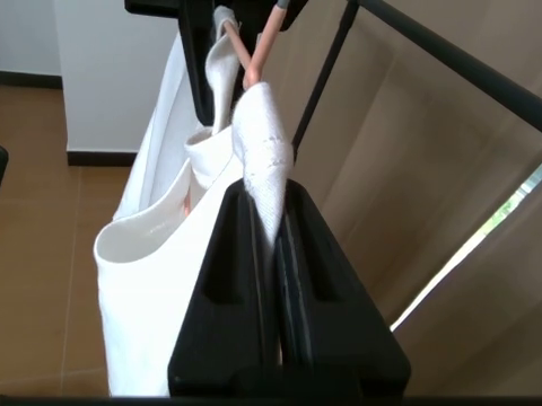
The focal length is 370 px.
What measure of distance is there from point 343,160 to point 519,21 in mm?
527

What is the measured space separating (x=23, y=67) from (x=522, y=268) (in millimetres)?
2424

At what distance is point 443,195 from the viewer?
0.787 m

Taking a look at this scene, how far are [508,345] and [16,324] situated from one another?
4.618 ft

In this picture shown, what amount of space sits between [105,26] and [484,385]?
1.633 m

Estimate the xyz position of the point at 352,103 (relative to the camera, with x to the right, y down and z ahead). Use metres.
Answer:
(0.227, -0.276, 1.030)

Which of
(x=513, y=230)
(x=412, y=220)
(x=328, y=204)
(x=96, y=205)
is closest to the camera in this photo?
(x=513, y=230)

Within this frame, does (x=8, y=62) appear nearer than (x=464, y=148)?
No

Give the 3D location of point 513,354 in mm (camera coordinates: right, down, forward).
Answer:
(420, 264, 662)

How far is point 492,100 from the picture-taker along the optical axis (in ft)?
2.192

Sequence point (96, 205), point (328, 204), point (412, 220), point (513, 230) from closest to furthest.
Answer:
1. point (513, 230)
2. point (412, 220)
3. point (328, 204)
4. point (96, 205)

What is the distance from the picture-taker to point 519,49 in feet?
2.077

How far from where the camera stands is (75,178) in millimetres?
1744

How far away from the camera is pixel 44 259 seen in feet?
4.514

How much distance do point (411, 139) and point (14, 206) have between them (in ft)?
5.260

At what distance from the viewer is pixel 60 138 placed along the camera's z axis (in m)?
1.912

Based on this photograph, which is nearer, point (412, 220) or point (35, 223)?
point (412, 220)

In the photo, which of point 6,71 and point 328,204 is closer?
point 328,204

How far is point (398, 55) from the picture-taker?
866 millimetres

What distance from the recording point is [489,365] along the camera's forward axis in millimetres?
710

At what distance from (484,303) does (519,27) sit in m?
0.485

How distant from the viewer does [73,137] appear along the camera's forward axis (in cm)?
168.3

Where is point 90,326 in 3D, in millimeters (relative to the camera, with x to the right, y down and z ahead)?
(-647, 448, 1254)
